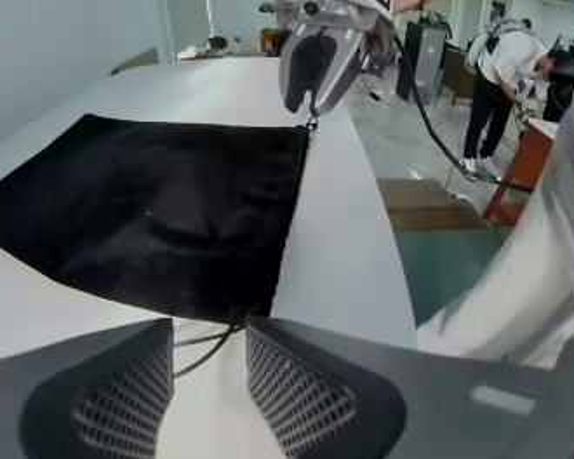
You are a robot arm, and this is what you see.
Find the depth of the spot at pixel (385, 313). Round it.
0.18 m
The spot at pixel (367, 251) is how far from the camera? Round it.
0.21 m
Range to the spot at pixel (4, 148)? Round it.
0.27 m
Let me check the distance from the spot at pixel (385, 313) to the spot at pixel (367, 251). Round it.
0.05 m
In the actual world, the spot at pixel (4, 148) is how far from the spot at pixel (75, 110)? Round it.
0.16 m
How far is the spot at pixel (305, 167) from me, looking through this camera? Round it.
0.28 m
